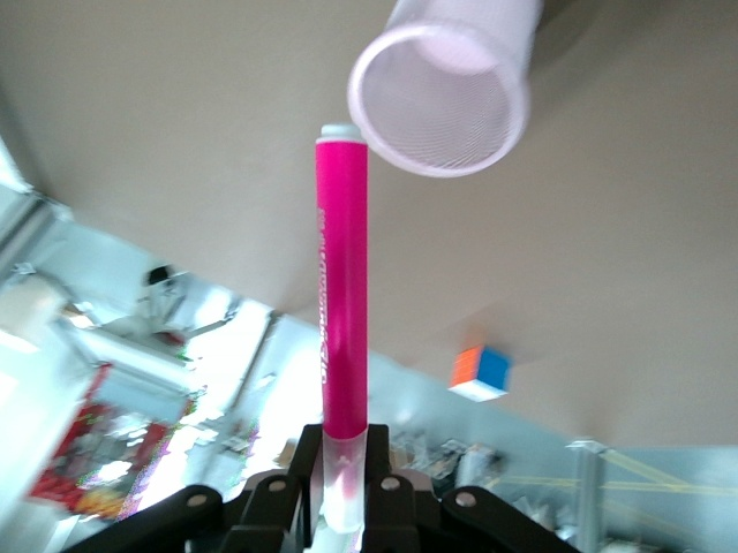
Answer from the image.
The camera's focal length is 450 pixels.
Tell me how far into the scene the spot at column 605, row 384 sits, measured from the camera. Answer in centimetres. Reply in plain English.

The distance between the lens and the spot at column 605, row 384 is 67.2 centimeters.

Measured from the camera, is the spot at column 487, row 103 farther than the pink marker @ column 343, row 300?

Yep.

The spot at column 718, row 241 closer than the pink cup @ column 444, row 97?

Nope.

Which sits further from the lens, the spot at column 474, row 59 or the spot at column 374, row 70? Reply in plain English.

For the spot at column 374, row 70 versus the spot at column 474, row 59, the deeper object is the spot at column 474, row 59.

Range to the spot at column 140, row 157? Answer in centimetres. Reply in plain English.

Looking through the camera, the spot at column 140, row 157 is about 50.5 centimeters away.

